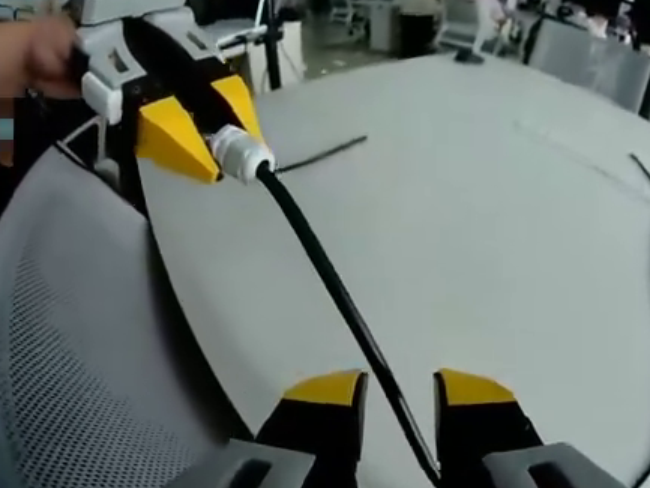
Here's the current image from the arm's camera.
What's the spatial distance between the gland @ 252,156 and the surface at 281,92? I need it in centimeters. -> 60.5 cm
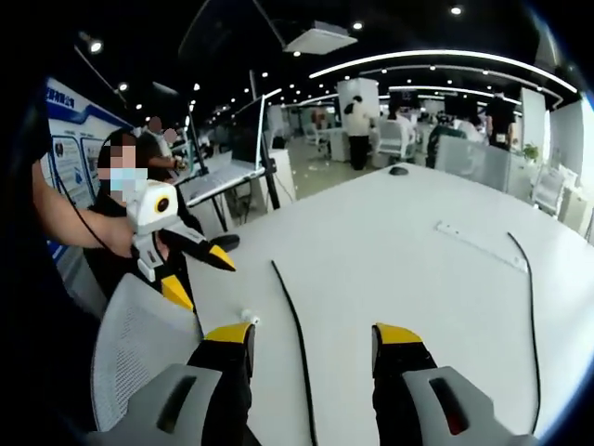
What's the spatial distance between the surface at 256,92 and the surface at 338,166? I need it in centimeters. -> 355.4 cm
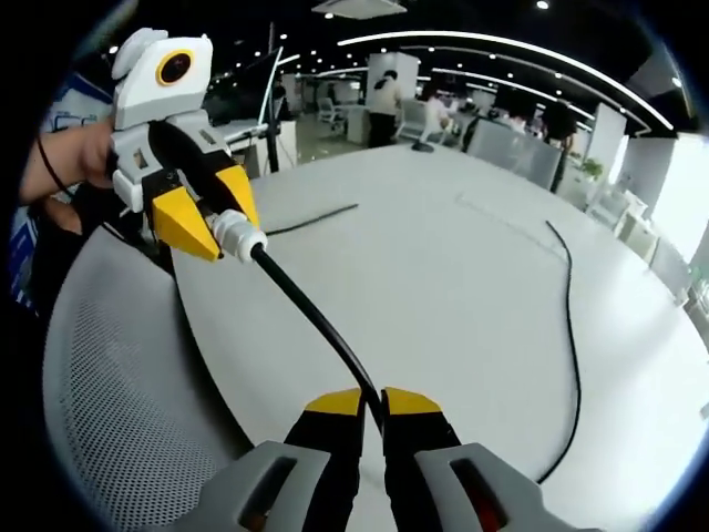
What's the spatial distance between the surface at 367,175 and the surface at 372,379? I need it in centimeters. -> 53.4 cm
